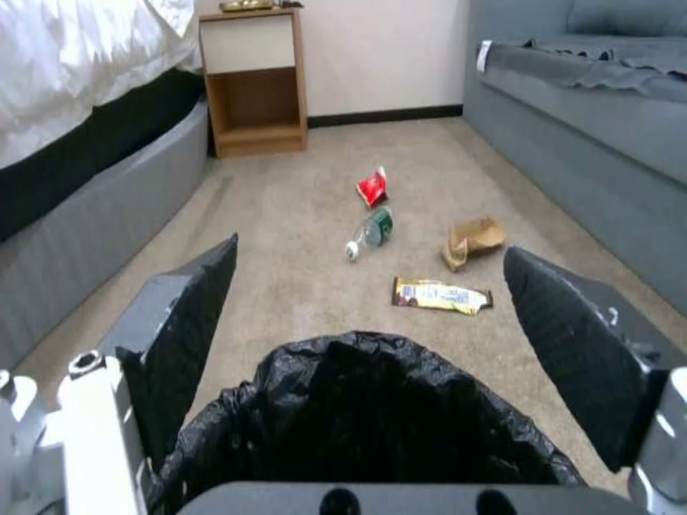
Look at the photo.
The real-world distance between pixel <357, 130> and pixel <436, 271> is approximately 42.2in.
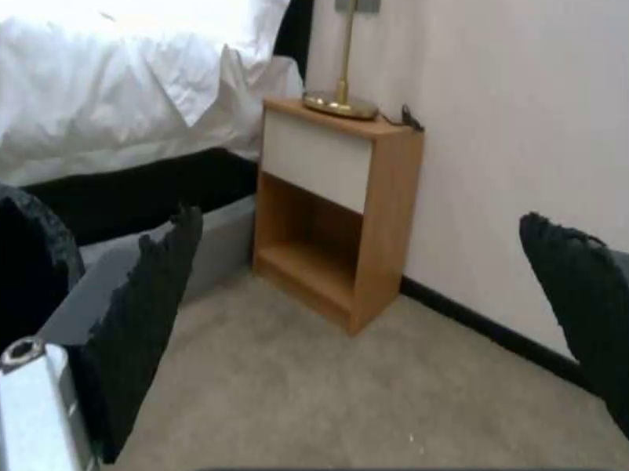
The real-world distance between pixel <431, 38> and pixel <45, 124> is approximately 39.6in.
